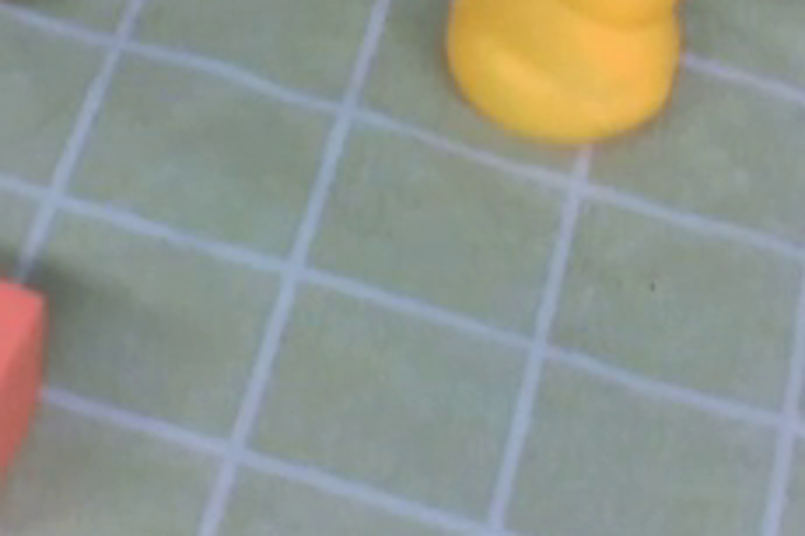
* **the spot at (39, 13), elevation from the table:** 0.00 metres
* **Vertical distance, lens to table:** 0.34 metres
